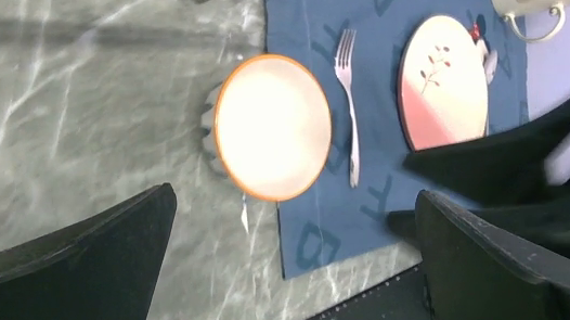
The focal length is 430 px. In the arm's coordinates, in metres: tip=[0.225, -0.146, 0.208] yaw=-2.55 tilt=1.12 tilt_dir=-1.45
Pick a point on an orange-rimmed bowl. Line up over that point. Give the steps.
Orange-rimmed bowl: pixel (273, 126)
Going straight down, the gripper lands at: (109, 178)
Offset right in the picture ≈ 0.114 m
Offset up in the picture ≈ 0.044 m
Picture right, in the arm's axes = (cos(yaw), sin(yaw)) = (cos(-2.55), sin(-2.55)) = (-0.830, -0.558)
Picture up, in the arm's axes = (-sin(yaw), cos(yaw)) = (0.558, -0.830)
Move = offset right × picture right + offset up × picture up = 0.114 × (-0.830, -0.558) + 0.044 × (0.558, -0.830) = (-0.070, -0.100) m
Goal = tip + move = (0.225, -0.146) + (-0.070, -0.100) = (0.155, -0.246) m
Length of the move = √((-0.070)² + (-0.100)²) = 0.122 m
Lined up before moving (within 0.02 m)? 0.122 ≥ 0.02, so no
